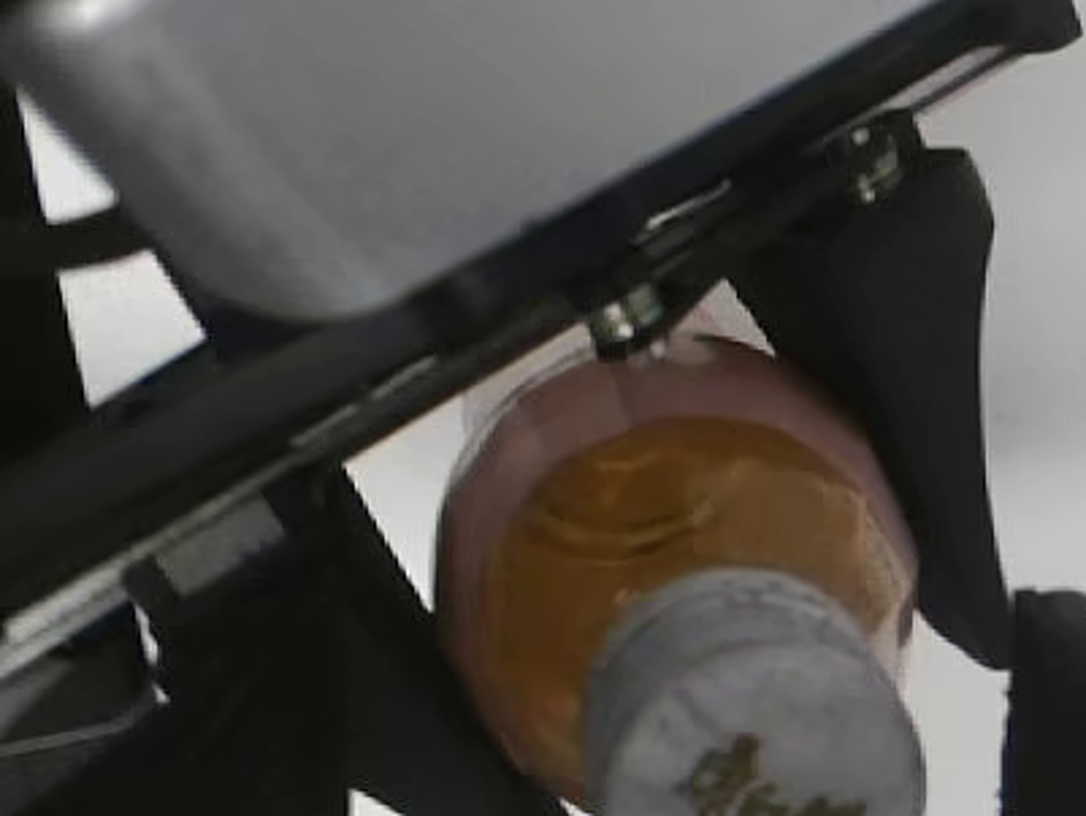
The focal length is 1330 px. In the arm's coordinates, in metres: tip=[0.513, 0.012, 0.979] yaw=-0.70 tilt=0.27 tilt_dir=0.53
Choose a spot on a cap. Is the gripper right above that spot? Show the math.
Cap: pixel (759, 757)
Going straight down, the gripper lands at: (687, 700)
Gap right in the image ~ 0.005 m
Gap up in the image ~ 0.000 m
Image right, in the arm's axes = (cos(yaw), sin(yaw)) = (cos(-0.70), sin(-0.70)) = (0.765, -0.644)
Image up, in the arm's axes = (-sin(yaw), cos(yaw)) = (0.644, 0.765)
Move = gap right * image right + gap up * image up = 0.005 * (0.765, -0.644) + 0.000 * (0.644, 0.765) = (0.004, -0.003) m
Target = tip + move = (0.513, 0.012) + (0.004, -0.003) = (0.517, 0.009) m
Length of the move = sqrt(0.004**2 + (-0.003)**2) = 0.005 m
Lined up (within 0.02 m)? 0.005 < 0.02, so yes
